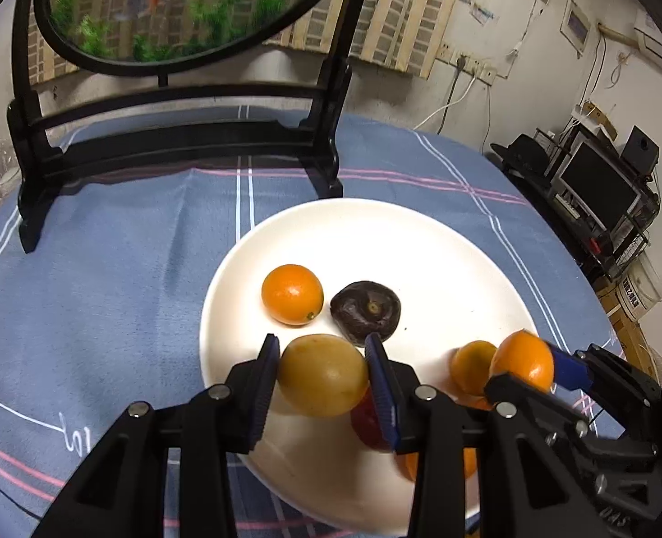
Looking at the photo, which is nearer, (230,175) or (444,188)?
(230,175)

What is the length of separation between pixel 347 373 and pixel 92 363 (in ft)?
0.53

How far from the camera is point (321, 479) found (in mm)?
112

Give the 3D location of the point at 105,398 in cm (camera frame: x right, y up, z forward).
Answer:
(-13.3, -7.8, 11.0)

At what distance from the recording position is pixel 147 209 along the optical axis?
0.21 m

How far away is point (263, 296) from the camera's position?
16.1 centimetres

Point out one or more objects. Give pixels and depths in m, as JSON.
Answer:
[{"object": "black stand", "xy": [177, 136], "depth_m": 0.225}, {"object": "white plate", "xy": [434, 254], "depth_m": 0.242}, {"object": "dark wrinkled fruit", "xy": [366, 312], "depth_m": 0.172}, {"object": "red fruit", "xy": [366, 427], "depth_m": 0.119}, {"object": "yellow-brown fruit", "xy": [324, 375], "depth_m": 0.102}]

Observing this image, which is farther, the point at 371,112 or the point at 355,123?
the point at 371,112

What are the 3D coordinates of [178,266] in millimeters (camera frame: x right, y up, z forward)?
(-113, 2, 183)

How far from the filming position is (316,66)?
2.349ft

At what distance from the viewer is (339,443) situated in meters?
0.13

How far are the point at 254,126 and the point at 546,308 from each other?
385mm

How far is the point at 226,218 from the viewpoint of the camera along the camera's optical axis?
0.23 meters

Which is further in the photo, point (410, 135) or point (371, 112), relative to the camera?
point (371, 112)

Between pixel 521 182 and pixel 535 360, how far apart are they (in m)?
1.20

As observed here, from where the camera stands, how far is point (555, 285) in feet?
0.94

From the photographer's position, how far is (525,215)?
37.9 centimetres

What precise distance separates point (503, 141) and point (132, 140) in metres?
1.43
